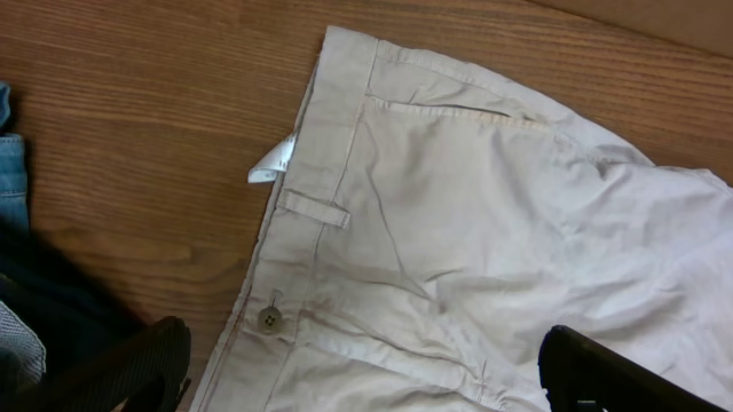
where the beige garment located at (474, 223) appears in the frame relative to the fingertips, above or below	above
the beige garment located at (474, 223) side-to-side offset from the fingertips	8.7 cm right
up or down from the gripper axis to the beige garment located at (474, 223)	down
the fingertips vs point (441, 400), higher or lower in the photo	higher
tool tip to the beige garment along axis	19.5 cm
